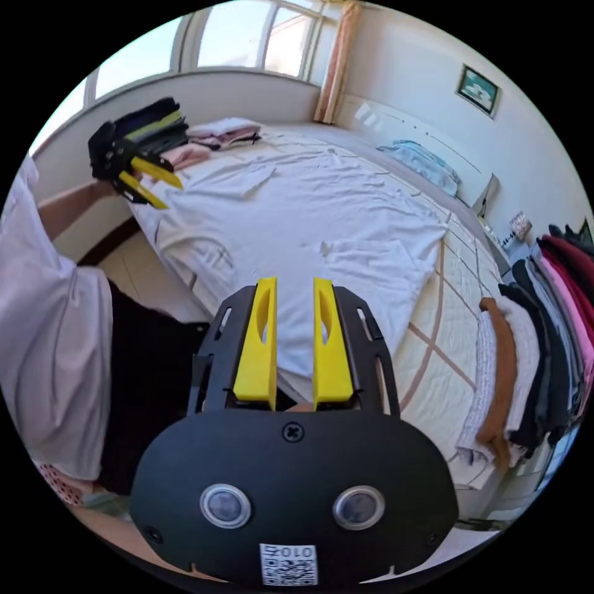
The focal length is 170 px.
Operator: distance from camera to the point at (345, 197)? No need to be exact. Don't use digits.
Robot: thirty-seven centimetres
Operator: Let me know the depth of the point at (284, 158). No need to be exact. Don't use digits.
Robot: forty-seven centimetres
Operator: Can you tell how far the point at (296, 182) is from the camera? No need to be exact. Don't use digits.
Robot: thirty-seven centimetres
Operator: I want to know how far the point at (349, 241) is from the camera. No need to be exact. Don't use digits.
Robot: twenty-nine centimetres
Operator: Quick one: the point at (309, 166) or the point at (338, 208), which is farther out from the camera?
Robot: the point at (309, 166)
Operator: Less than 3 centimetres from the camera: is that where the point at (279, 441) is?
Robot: no
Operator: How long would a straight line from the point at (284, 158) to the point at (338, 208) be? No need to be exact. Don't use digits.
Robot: thirty-four centimetres
